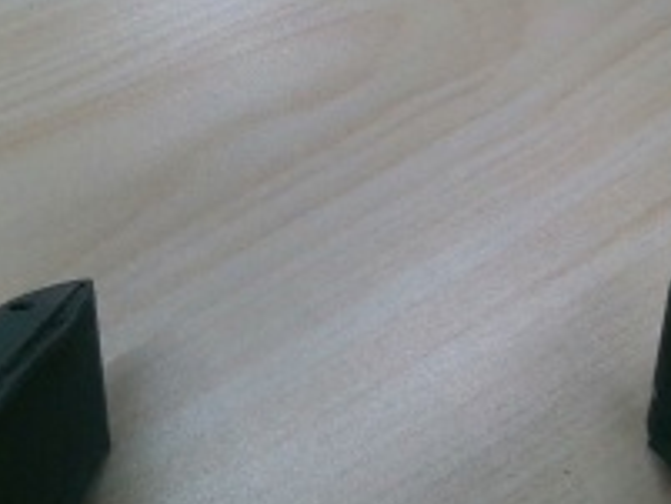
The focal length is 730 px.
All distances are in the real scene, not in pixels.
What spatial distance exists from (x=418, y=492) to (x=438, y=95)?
74mm

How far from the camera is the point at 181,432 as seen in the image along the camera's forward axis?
0.339ft

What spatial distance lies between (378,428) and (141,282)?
0.044 meters

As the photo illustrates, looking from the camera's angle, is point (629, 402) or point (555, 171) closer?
point (629, 402)

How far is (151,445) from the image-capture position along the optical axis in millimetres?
102

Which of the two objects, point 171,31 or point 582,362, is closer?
point 582,362

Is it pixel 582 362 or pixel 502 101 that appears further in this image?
pixel 502 101

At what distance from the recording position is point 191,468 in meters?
0.101

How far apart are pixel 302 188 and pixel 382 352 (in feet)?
0.108

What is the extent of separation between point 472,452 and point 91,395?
0.054 metres

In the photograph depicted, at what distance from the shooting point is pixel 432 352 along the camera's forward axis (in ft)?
0.365

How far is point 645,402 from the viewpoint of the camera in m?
0.108

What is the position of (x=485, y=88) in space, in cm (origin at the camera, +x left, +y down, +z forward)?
(-2.8, -3.1, 13.9)

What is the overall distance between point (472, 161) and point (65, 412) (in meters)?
0.083

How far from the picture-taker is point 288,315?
0.373ft

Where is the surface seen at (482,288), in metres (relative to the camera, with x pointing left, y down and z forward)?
(-0.023, 0.006, 0.117)

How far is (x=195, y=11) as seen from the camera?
0.148 metres

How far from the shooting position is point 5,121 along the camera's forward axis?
0.131 meters

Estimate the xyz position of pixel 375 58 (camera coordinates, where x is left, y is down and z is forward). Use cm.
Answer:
(-0.8, -3.7, 14.3)

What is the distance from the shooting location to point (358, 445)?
0.103 meters

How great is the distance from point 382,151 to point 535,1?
0.052m
